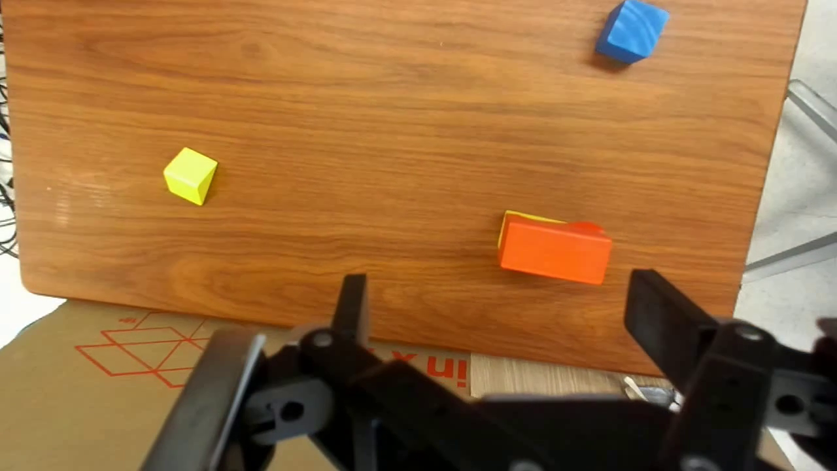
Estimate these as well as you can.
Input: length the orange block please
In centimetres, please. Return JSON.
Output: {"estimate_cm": 7.1}
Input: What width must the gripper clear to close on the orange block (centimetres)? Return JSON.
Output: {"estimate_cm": 3.8}
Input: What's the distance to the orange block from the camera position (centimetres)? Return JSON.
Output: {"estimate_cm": 31.9}
